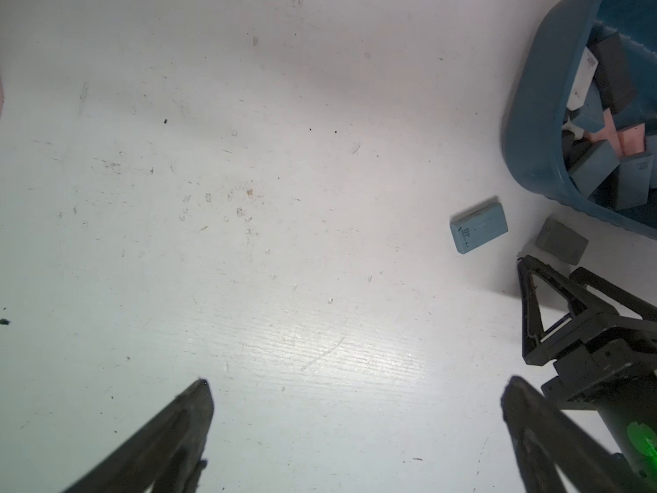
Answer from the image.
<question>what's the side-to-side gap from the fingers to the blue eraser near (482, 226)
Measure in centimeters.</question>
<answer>10.0 cm right</answer>
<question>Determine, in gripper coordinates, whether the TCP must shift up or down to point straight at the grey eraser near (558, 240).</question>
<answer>down</answer>
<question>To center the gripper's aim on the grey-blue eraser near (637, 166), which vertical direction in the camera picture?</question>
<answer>up</answer>
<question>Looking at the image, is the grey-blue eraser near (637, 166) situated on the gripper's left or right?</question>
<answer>right</answer>
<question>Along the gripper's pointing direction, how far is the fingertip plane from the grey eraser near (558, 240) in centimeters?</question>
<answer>about 16.4 cm</answer>
